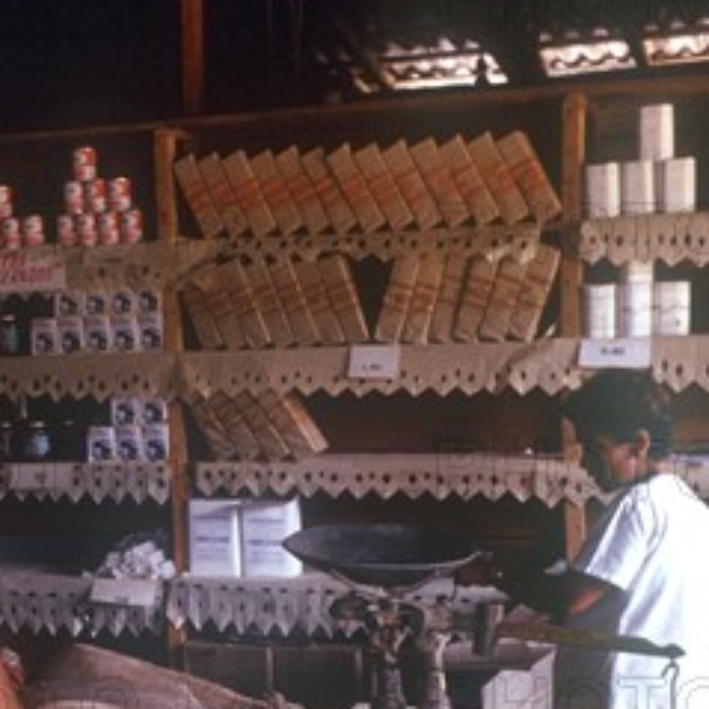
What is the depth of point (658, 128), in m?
4.727
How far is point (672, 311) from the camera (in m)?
4.754
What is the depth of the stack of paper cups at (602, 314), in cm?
481.6
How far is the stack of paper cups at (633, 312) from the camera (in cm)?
477.3
